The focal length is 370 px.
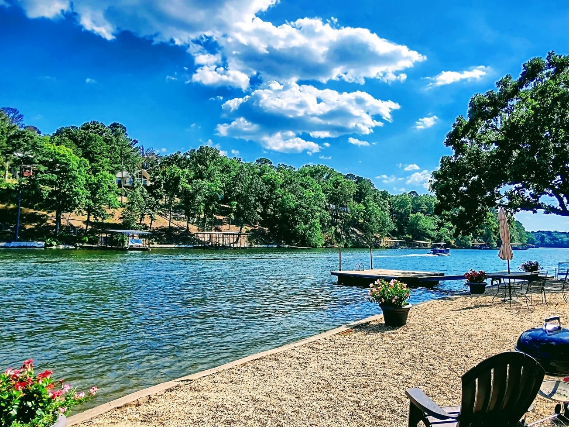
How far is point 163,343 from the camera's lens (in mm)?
9736

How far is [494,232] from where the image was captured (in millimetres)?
21795

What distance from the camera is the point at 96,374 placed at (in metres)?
7.52

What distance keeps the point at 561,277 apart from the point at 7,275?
35.3m

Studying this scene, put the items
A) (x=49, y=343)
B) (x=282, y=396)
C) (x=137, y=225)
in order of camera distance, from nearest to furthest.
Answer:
(x=282, y=396) → (x=49, y=343) → (x=137, y=225)

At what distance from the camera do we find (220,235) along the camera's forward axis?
7818 centimetres

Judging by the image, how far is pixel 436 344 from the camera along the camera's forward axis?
7466 millimetres

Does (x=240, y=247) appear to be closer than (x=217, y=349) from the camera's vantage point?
No

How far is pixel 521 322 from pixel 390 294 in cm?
358

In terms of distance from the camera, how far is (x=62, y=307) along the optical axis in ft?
51.5

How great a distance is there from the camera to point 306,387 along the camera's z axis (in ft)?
17.9

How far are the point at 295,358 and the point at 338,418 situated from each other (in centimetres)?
280

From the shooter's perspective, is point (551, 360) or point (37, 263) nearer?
point (551, 360)

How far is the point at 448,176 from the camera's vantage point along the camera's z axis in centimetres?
2199

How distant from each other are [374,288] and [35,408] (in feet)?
25.6

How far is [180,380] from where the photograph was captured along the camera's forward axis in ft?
20.6

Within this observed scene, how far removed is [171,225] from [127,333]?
69.4 metres

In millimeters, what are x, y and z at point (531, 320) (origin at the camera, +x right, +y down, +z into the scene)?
(6720, 2908, 9160)

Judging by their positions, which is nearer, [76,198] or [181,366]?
[181,366]

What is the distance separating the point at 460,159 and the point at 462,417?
22.1 metres

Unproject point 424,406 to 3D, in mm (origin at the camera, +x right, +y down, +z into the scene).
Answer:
(1289, 1773, 3185)

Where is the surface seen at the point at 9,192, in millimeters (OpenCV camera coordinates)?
(-42948, -3031, 67613)

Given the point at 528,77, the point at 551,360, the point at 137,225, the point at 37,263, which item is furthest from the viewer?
the point at 137,225
